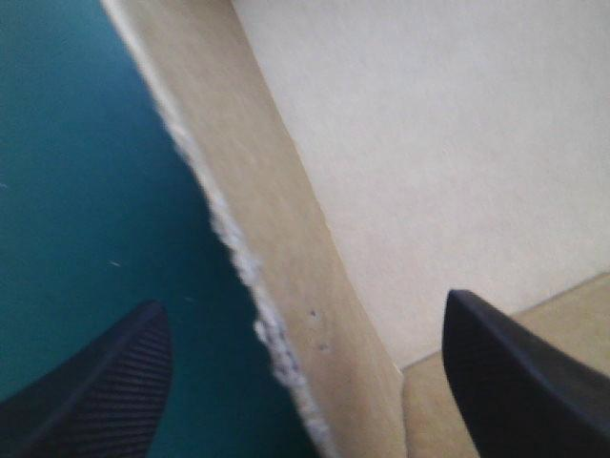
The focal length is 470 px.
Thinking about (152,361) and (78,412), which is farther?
(152,361)

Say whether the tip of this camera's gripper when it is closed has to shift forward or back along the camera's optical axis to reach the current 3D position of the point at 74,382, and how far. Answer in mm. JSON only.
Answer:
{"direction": "back", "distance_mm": 40}

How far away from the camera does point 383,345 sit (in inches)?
8.90

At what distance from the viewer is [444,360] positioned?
0.120 metres

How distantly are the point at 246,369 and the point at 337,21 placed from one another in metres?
0.162

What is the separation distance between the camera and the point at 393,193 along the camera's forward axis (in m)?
0.213

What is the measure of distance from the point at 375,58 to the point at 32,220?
160 mm

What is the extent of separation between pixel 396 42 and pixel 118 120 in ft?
0.397

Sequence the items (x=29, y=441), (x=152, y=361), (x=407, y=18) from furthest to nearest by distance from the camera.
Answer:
(x=407, y=18) > (x=152, y=361) > (x=29, y=441)

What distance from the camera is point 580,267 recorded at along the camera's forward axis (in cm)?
23.0

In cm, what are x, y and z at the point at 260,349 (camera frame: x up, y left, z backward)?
(-6.8, 1.9, -22.3)

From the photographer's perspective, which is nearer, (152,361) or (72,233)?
(152,361)

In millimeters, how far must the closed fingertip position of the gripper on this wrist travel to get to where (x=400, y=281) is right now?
113

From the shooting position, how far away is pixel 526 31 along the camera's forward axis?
20.7cm

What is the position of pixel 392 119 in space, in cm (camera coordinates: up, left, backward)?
(3.8, -4.0, -20.7)

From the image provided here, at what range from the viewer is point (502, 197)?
8.62 inches

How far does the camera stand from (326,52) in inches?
7.85

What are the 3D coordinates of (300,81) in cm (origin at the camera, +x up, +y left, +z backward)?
(5.3, 0.0, -20.1)

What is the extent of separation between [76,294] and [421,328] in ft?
0.523

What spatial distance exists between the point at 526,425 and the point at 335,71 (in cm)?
15.5

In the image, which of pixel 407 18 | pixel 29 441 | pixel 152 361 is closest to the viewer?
pixel 29 441

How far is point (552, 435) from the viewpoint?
72 millimetres

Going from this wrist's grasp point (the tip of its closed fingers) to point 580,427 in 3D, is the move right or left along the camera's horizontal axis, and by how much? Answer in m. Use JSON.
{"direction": "right", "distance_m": 0.036}

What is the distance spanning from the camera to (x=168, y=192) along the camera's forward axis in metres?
0.204

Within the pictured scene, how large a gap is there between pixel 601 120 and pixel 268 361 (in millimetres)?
189

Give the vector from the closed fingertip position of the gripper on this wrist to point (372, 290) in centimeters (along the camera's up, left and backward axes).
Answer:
(-0.9, -3.2, -10.3)

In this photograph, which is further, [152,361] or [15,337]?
[15,337]
